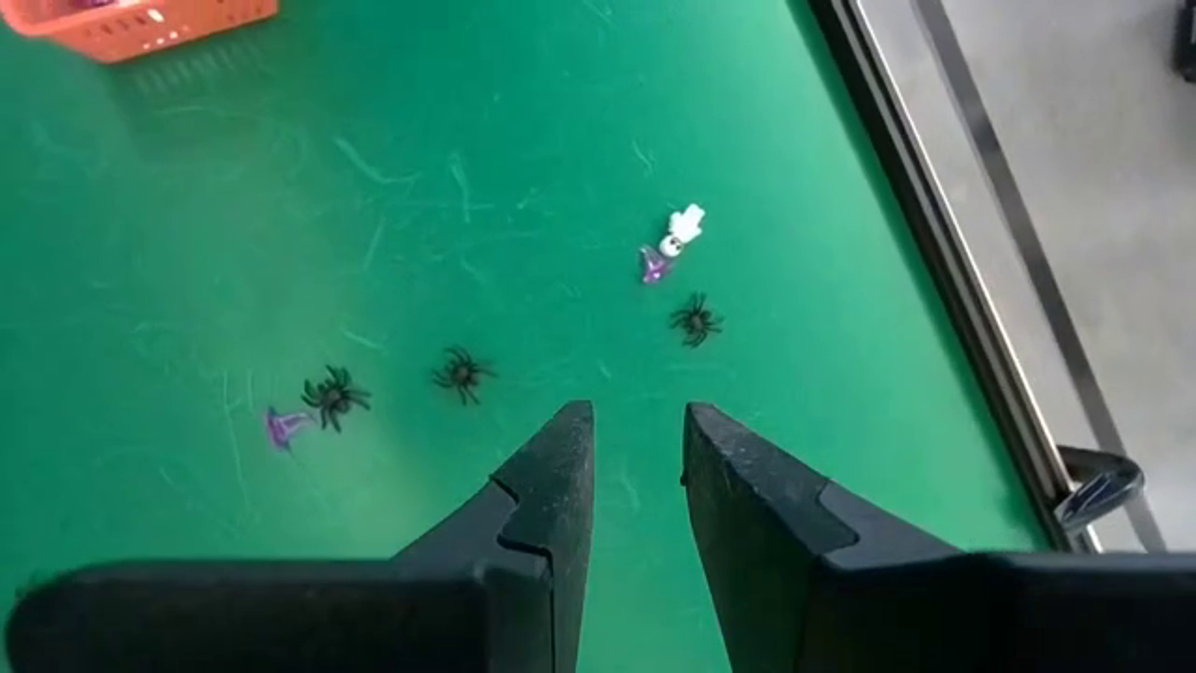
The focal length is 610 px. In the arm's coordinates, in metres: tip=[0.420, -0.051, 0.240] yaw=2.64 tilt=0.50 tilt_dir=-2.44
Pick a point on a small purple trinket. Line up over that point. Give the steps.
Small purple trinket: pixel (284, 427)
Where the gripper would land: (531, 406)
Gap right in the picture ≈ -0.129 m
Gap up in the picture ≈ -0.012 m
Picture right, in the arm's axes = (cos(yaw), sin(yaw)) = (cos(2.64), sin(2.64)) = (-0.877, 0.481)
Picture up, in the arm's axes = (-sin(yaw), cos(yaw)) = (-0.481, -0.877)
Move = gap right × picture right + gap up × picture up = -0.129 × (-0.877, 0.481) + (-0.012) × (-0.481, -0.877) = (0.119, -0.052) m
New position = tip + move = (0.420, -0.051) + (0.119, -0.052) = (0.539, -0.103) m
Length of the move = √(0.119² + (-0.052)²) = 0.130 m
Already lined up (within 0.02 m)? 0.130 ≥ 0.02, so no
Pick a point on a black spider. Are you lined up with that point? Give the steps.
Black spider: pixel (333, 395)
Where the gripper would land: (531, 406)
Gap right in the picture ≈ -0.106 m
Gap up in the picture ≈ 0.006 m
Picture right, in the arm's axes = (cos(yaw), sin(yaw)) = (cos(2.64), sin(2.64)) = (-0.877, 0.481)
Picture up, in the arm's axes = (-sin(yaw), cos(yaw)) = (-0.481, -0.877)
Move = gap right × picture right + gap up × picture up = -0.106 × (-0.877, 0.481) + 0.006 × (-0.481, -0.877) = (0.090, -0.056) m
New position = tip + move = (0.420, -0.051) + (0.090, -0.056) = (0.510, -0.107) m
Length of the move = √(0.090² + (-0.056)²) = 0.106 m
Lined up (within 0.02 m)? 0.106 ≥ 0.02, so no
